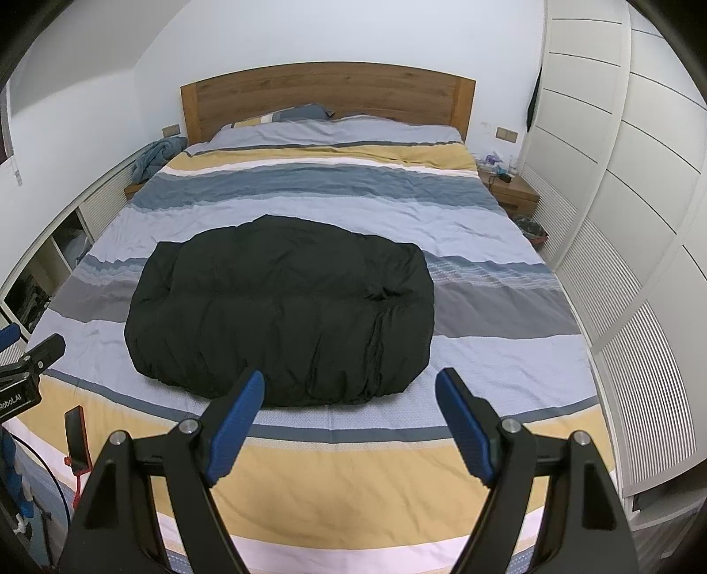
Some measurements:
Can you tell how far the small wooden nightstand seen at (513, 190) is from the camera?
[A] 50.5 in [B] 27.6 in

[A] 50.5 in

Is it the bed seen at (354, 499) or the point at (173, 421) that's farther from the camera?
[A] the bed seen at (354, 499) [B] the point at (173, 421)

[B] the point at (173, 421)

Would the point at (156, 364) be more than 9 in from the camera in this shot?
[A] Yes [B] No

[A] Yes

Of the point at (229, 353) and the point at (515, 387), which sits deeper in the scene?
[A] the point at (515, 387) [B] the point at (229, 353)

[A] the point at (515, 387)

Tell me the distance from the viewpoint to the point at (551, 400).
[A] 15.5 in [B] 10.2 in

[A] 15.5 in

Which lies at the greater depth: the point at (242, 391) or the point at (227, 191)?
[A] the point at (242, 391) [B] the point at (227, 191)

[B] the point at (227, 191)

What's the spatial distance between the bed seen at (354, 499) and the small wooden nightstand seen at (513, 190)?
[A] 177.9 in [B] 64.8 in [C] 90.8 in [D] 127.1 in

[B] 64.8 in

distance the point at (227, 191) and the point at (173, 421)
[A] 32.9 in [B] 46.8 in

[A] 32.9 in

